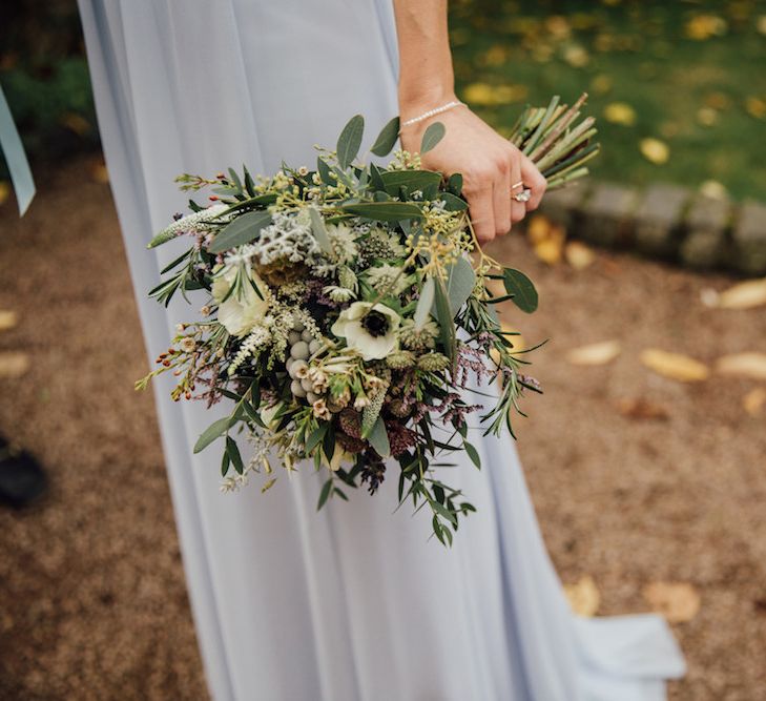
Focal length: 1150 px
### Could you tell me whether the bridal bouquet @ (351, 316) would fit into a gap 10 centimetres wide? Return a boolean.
False

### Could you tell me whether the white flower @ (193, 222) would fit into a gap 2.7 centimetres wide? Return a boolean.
True

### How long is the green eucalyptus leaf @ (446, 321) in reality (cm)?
5.8 centimetres.

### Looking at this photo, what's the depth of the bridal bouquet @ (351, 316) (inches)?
31.2 inches.

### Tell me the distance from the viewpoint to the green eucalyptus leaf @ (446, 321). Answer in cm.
79.5 centimetres.

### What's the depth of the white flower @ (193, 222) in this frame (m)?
0.836 metres.

